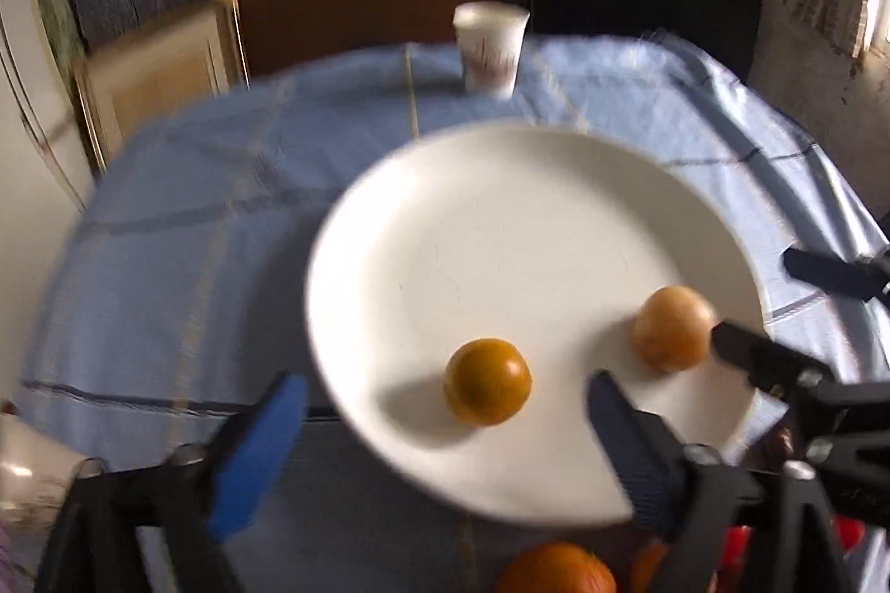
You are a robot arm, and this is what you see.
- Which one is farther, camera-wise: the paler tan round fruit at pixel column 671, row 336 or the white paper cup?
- The white paper cup
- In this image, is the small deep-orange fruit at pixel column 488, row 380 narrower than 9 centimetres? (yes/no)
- Yes
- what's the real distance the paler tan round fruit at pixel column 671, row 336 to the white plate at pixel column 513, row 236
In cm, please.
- About 11.7 centimetres
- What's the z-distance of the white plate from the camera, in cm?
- About 24.3 centimetres
